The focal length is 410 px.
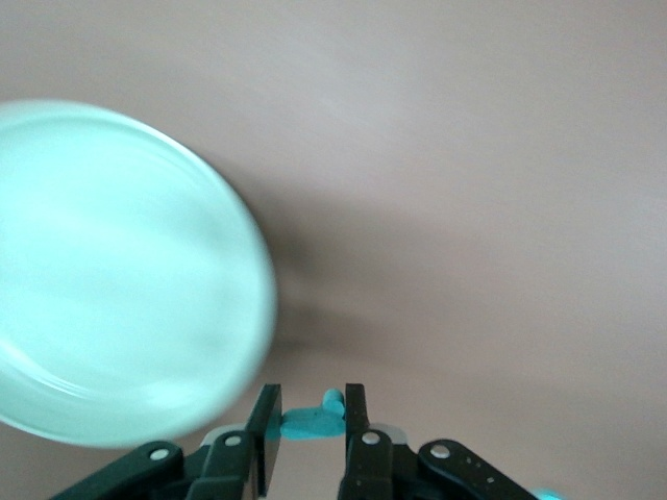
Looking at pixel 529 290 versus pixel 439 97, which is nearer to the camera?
pixel 439 97

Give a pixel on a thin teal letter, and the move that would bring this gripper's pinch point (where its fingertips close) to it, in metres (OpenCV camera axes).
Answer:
(307,423), offset (0.000, 0.001, -0.014)

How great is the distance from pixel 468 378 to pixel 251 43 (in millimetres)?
255

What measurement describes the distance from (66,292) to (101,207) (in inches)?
2.31

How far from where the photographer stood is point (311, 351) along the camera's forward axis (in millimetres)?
270

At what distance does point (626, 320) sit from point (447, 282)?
13.3 centimetres

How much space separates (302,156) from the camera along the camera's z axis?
0.239 meters

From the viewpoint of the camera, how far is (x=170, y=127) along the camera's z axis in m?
0.231

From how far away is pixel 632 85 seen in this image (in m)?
0.241

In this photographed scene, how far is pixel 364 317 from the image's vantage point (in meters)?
0.266

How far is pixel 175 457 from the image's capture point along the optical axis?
0.108 m

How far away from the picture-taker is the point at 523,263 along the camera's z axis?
0.264 metres

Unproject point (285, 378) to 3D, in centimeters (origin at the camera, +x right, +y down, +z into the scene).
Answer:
(-3.5, 8.4, 27.4)

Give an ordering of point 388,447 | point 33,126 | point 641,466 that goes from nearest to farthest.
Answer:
point 388,447
point 33,126
point 641,466

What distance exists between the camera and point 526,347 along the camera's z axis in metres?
0.279

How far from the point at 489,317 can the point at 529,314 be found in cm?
2.8

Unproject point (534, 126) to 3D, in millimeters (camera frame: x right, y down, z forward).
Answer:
(120, -78, 243)

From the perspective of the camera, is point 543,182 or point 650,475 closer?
point 543,182
